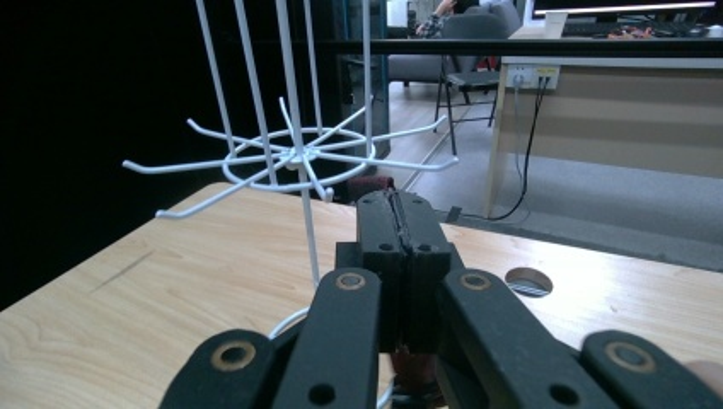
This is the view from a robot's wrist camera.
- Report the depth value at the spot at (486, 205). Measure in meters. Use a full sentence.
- The z-distance from the camera to the spot at (486, 205) is 1.744 meters.
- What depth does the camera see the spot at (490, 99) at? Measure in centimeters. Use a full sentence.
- In camera coordinates, the spot at (490, 99) has a depth of 301.8 centimeters.
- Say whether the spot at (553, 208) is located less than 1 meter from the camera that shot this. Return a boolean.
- false
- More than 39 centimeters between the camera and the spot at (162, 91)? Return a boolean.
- true
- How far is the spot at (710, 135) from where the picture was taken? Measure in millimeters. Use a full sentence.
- From where the picture was taken, the spot at (710, 135) is about 1194 millimeters away.
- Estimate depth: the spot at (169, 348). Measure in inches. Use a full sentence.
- The camera sees the spot at (169, 348) at a depth of 14.4 inches.
